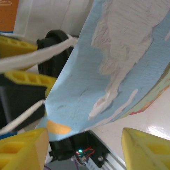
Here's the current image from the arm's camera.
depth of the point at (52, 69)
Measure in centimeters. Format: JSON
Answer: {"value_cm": 15.5}
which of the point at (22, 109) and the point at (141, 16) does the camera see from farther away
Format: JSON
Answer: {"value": "point at (22, 109)"}
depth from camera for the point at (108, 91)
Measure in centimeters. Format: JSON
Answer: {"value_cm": 12.4}
